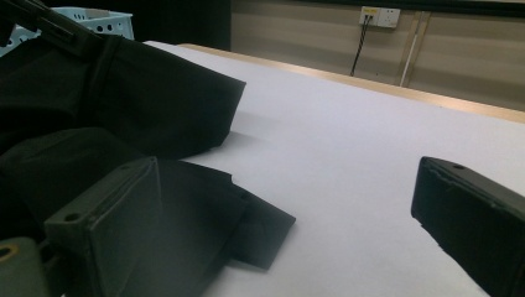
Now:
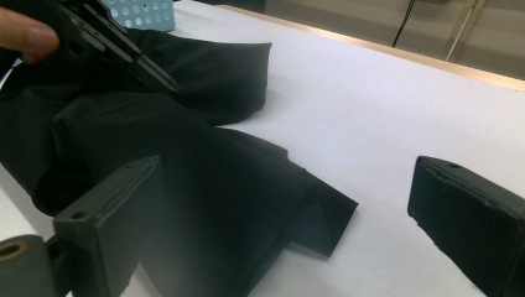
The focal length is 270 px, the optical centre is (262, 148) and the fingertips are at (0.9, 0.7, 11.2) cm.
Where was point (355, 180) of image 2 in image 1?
[296, 196]
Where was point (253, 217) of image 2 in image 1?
[195, 238]
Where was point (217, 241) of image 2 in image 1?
[160, 265]
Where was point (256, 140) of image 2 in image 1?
[200, 168]
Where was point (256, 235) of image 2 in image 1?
[198, 255]
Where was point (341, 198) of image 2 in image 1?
[279, 214]
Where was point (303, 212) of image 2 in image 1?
[244, 230]
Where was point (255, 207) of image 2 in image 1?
[198, 229]
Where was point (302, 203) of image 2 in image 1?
[243, 222]
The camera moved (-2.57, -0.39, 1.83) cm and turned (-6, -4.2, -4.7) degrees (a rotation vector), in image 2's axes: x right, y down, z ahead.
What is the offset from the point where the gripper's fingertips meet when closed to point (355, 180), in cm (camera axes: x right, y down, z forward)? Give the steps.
Same point in image 1: (296, 196)
Lens distortion: small
With the camera's turn undone = (296, 196) rotated by (6, 4.2, 4.7) degrees = (313, 171)
Disparity in x = 313 − 355 = -42 px
Pixels from centre = 313 − 262 = 51 px
Depth = (focal length × move right − pixels from centre × move ahead) ÷ disparity = (270 × (-2.57) − 51 × 1.83) ÷ (-42) = (-693.9 − 93.33) ÷ (-42) = -787.23 ÷ (-42) = 18.7 cm
Right of the camera = (x − centre x) × depth ÷ focal length = (355 − 262) × 18.7 ÷ 270 = 6.4 cm
Down from the camera = (y − centre y) × depth ÷ focal length = (180 − 148) × 18.7 ÷ 270 = 2.2 cm
From the fingertips = (right, down, depth) − fingertips = (6.4, 2.2, 18.7) − (0.9, 0.7, 11.2) = (5.5, 1.5, 7.5) cm
Would closing now pinch that exact spot? no
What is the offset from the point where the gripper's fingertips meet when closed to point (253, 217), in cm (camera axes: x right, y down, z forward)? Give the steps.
Same point in image 1: (195, 238)
Lens distortion: small
With the camera's turn undone = (195, 238) rotated by (6, 4.2, 4.7) degrees = (212, 202)
Disparity in x = 212 − 253 = -41 px
Pixels from centre = 212 − 262 = -50 px
Depth = (focal length × move right − pixels from centre × move ahead) ÷ disparity = (270 × (-2.57) − (-50) × 1.83) ÷ (-41) = (-693.9 − (-91.5)) ÷ (-41) = -602.4 ÷ (-41) = 14.7 cm
Right of the camera = (x − centre x) × depth ÷ focal length = (253 − 262) × 14.7 ÷ 270 = -0.5 cm
Down from the camera = (y − centre y) × depth ÷ focal length = (217 − 148) × 14.7 ÷ 270 = 3.8 cm
From the fingertips = (right, down, depth) − fingertips = (-0.5, 3.8, 14.7) − (0.9, 0.7, 11.2) = (-1.4, 3.1, 3.5) cm
Would closing now pinch that exact spot? no
